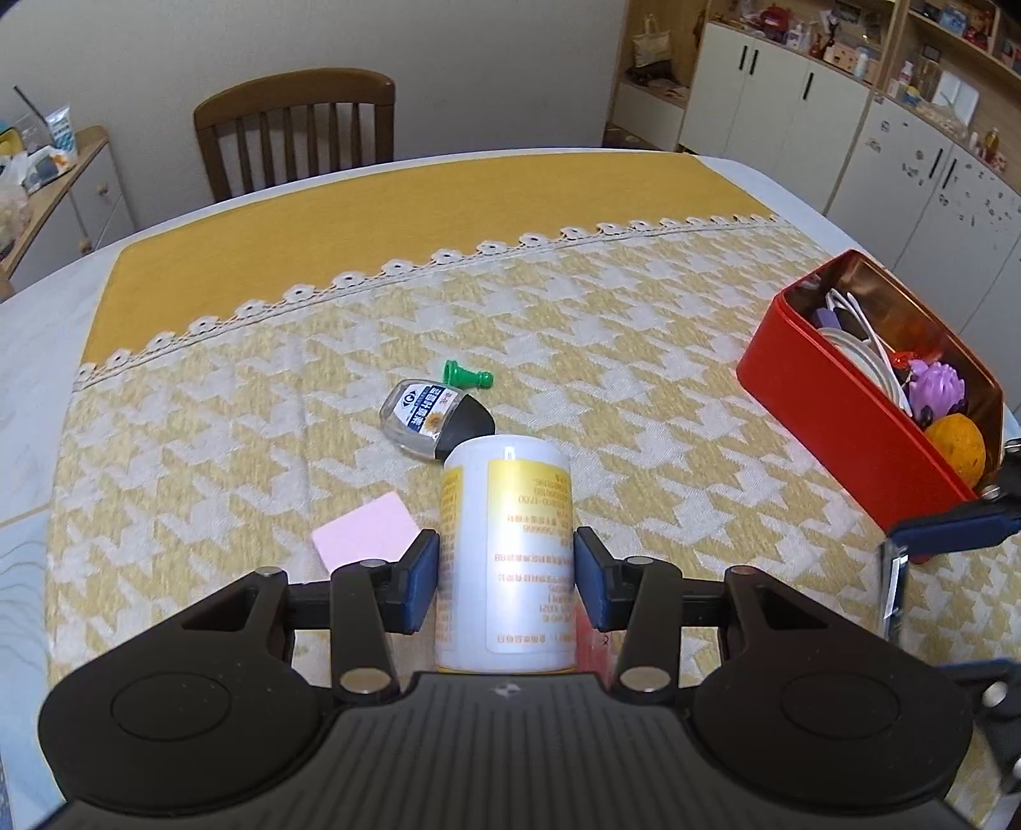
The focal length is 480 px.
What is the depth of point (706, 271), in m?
0.346
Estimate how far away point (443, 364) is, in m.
0.260
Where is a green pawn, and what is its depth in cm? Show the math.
Location: (455, 376)
Opposite edges: (444, 370), (491, 386)
Size in the image = sqrt((491 - 444)^2 + (386 - 370)^2) = 50 px
True size ≈ 2.6 cm
Depth = focal length * true size / size in the image = 480 * 2.6 / 50 = 25.0 cm
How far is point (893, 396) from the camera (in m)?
0.245
